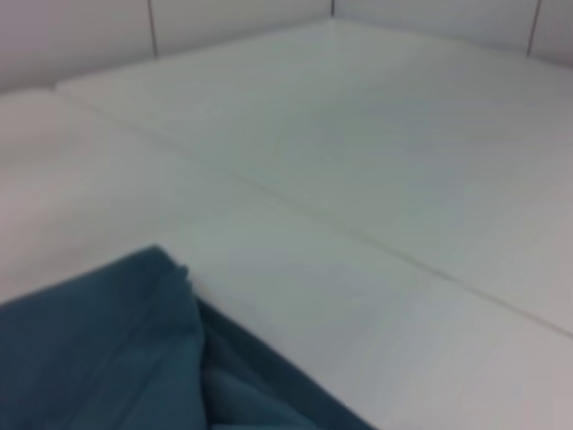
Operator: Which of the two, the shirt near (102,353) or point (483,93), is further from the camera? Tell me briefly.
Robot: Farther: point (483,93)
Operator: If you stretched a string from point (368,92) straight to the shirt near (102,353), how long would it be (millimeters)? Tell me briefly.
Robot: Approximately 569 millimetres.
Operator: Need depth of point (368,92) from the camera. [millimeters] Tell me briefly.
Robot: Looks like 771 millimetres.
